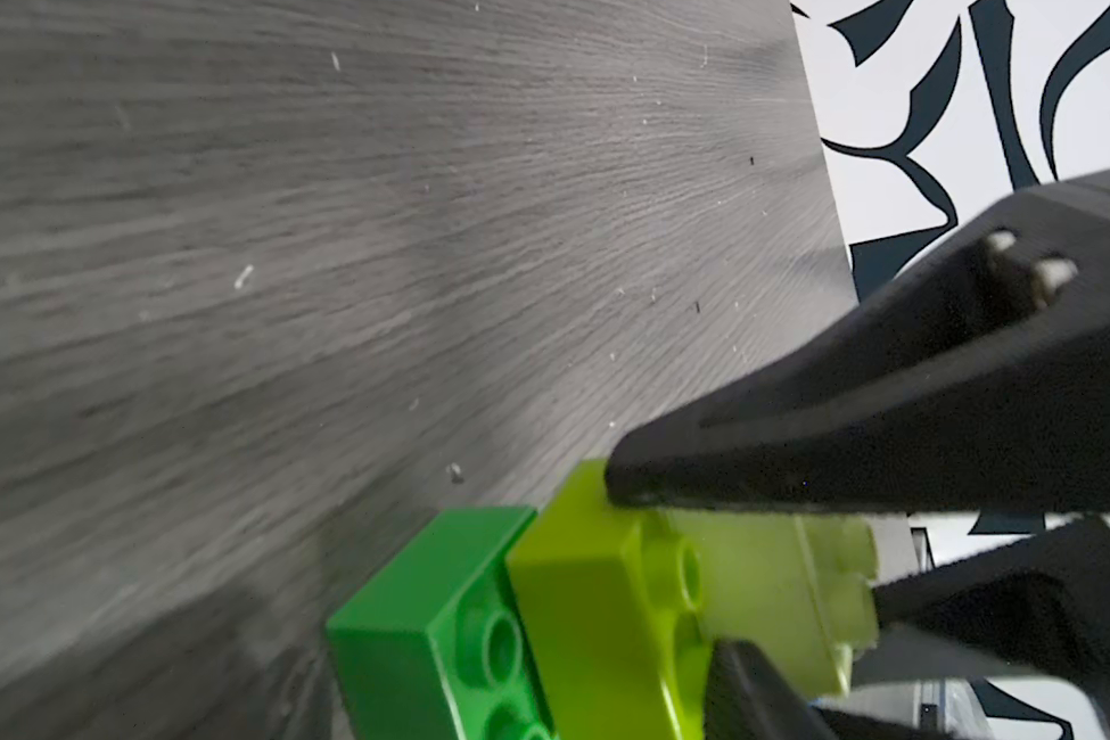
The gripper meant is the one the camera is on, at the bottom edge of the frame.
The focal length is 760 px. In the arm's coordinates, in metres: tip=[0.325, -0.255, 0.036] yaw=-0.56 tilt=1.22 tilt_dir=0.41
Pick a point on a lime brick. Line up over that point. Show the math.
Lime brick: at (609, 654)
Going straight down, the gripper lands at: (484, 686)
Offset right in the image ≈ 0.011 m
Offset up in the image ≈ 0.003 m
Image right, in the arm's axes = (cos(yaw), sin(yaw)) = (cos(-0.56), sin(-0.56)) = (0.847, -0.531)
Image up, in the arm's axes = (-sin(yaw), cos(yaw)) = (0.531, 0.847)
Move = offset right × image right + offset up × image up = 0.011 × (0.847, -0.531) + 0.003 × (0.531, 0.847) = (0.011, -0.003) m
New position = tip + move = (0.325, -0.255) + (0.011, -0.003) = (0.336, -0.258) m
Length of the move = √(0.011² + (-0.003)²) = 0.011 m
Already lined up (within 0.02 m)? 0.011 < 0.02, so yes
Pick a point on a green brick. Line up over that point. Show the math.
Green brick: at (432, 700)
Going straight down, the gripper lands at: (484, 686)
Offset right in the image ≈ -0.005 m
Offset up in the image ≈ -0.001 m
Image right, in the arm's axes = (cos(yaw), sin(yaw)) = (cos(-0.56), sin(-0.56)) = (0.847, -0.531)
Image up, in the arm's axes = (-sin(yaw), cos(yaw)) = (0.531, 0.847)
Move = offset right × image right + offset up × image up = -0.005 × (0.847, -0.531) + (-0.001) × (0.531, 0.847) = (-0.005, 0.002) m
New position = tip + move = (0.325, -0.255) + (-0.005, 0.002) = (0.320, -0.253) m
Length of the move = √((-0.005)² + 0.002²) = 0.005 m
Already lined up (within 0.02 m)? 0.005 < 0.02, so yes
